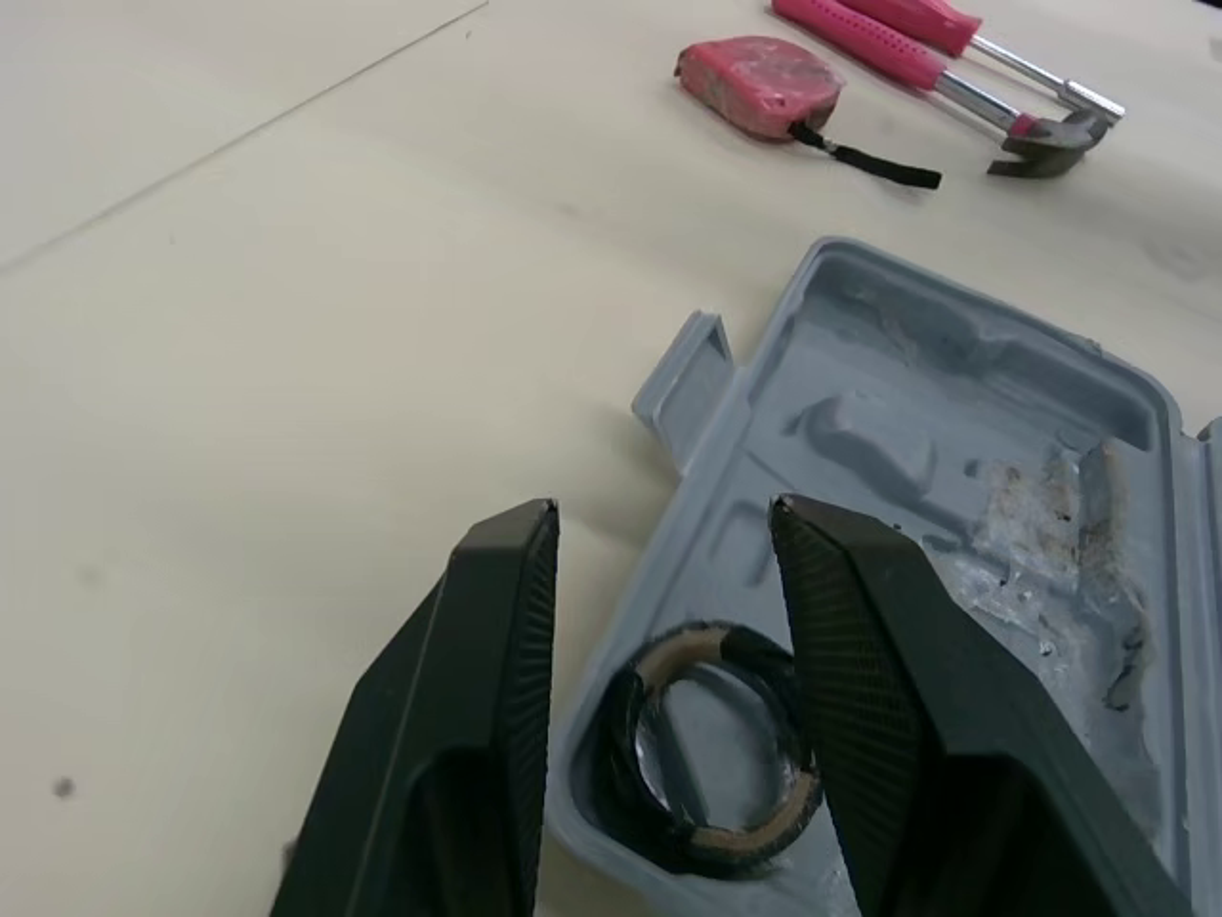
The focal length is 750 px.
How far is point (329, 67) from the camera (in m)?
0.296
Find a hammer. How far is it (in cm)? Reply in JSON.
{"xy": [1045, 144], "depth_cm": 32.3}
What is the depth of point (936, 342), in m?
0.234
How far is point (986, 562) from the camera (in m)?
0.185
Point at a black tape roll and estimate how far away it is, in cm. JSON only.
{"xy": [663, 835], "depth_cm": 13.3}
